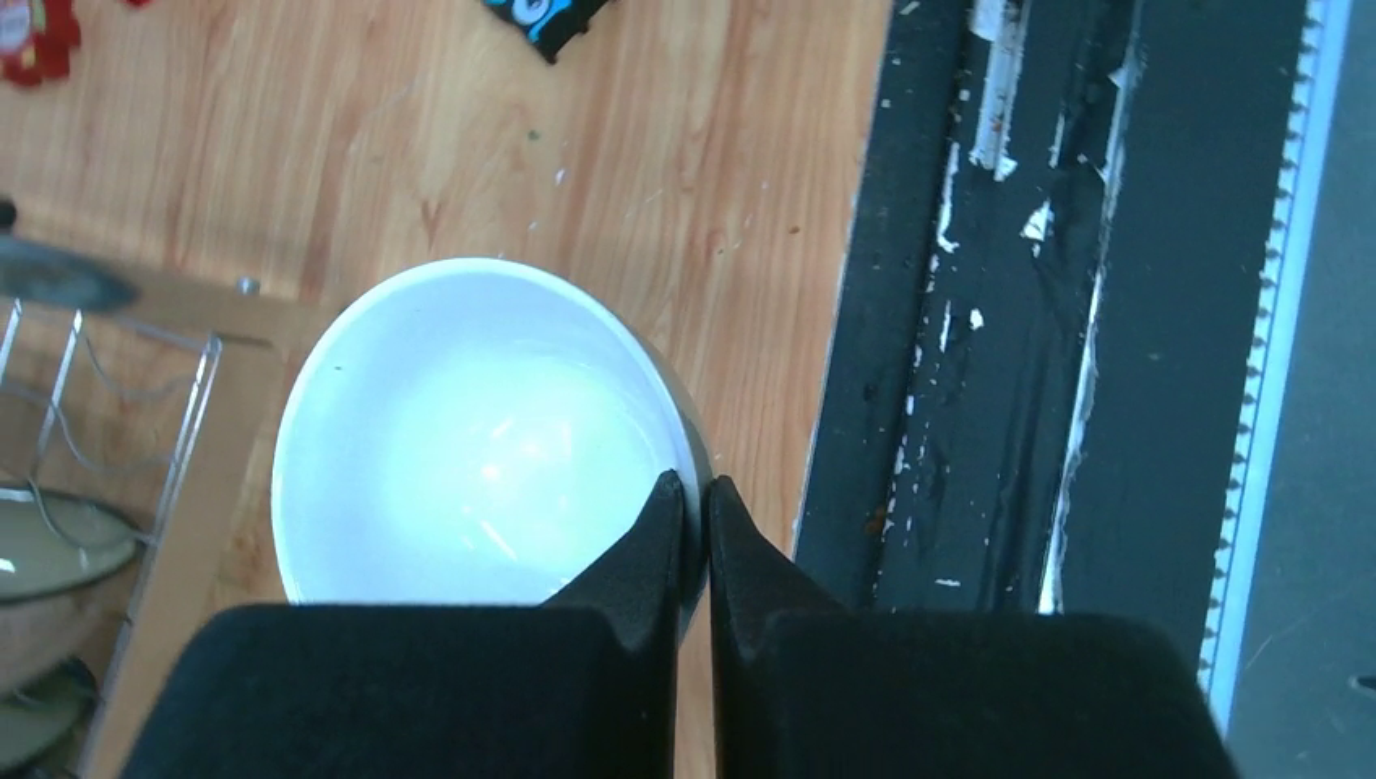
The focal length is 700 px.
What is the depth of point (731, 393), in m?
0.301
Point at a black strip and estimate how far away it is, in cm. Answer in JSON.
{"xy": [904, 161], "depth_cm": 29.3}
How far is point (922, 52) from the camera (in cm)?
29.3
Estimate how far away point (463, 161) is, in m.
0.341
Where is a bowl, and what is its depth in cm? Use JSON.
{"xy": [484, 429], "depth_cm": 18.7}
